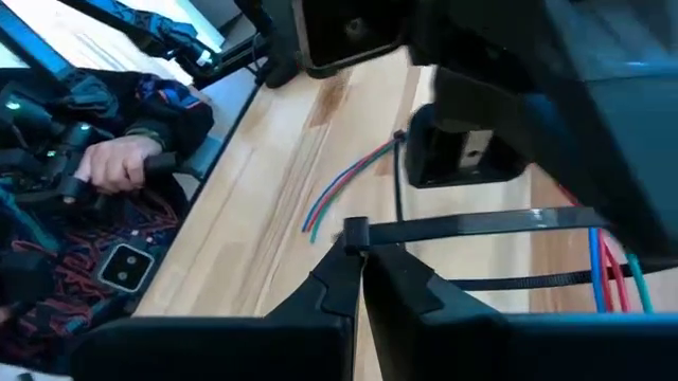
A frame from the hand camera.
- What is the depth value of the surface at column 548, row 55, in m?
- ~0.082 metres
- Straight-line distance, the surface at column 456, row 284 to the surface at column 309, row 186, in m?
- ~0.169 metres
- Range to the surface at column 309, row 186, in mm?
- ~322 millimetres
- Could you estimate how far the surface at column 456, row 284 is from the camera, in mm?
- ~190 millimetres
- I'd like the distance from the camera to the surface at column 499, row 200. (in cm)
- ~20.3 centimetres
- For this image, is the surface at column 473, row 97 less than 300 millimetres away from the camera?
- yes
